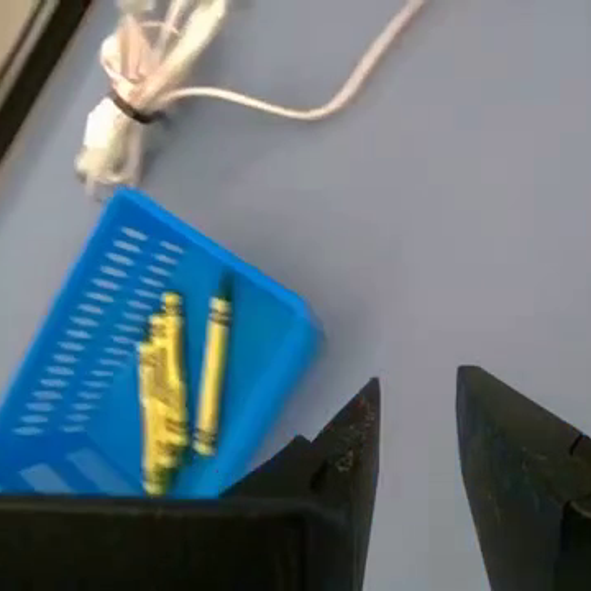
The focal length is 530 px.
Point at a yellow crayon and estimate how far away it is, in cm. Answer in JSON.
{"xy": [212, 371], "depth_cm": 26.5}
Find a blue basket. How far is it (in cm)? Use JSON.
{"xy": [63, 435], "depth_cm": 27.5}
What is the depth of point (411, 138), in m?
0.255
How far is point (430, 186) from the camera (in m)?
0.251
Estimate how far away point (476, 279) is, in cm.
24.1
